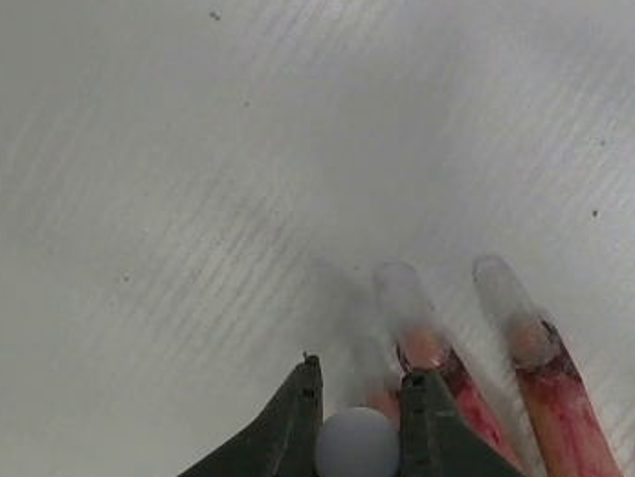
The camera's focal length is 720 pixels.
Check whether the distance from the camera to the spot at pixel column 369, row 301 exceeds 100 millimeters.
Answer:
yes
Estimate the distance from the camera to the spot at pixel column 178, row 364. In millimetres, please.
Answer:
175 millimeters
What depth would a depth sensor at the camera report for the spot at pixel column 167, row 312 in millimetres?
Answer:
172 millimeters
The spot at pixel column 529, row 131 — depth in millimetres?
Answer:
154 millimeters
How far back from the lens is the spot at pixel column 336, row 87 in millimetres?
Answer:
157 millimeters
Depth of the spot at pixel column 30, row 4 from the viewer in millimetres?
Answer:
161 millimeters
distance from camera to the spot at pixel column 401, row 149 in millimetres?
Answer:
158 millimeters
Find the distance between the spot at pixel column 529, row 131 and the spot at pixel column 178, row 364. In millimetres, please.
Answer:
98 millimeters
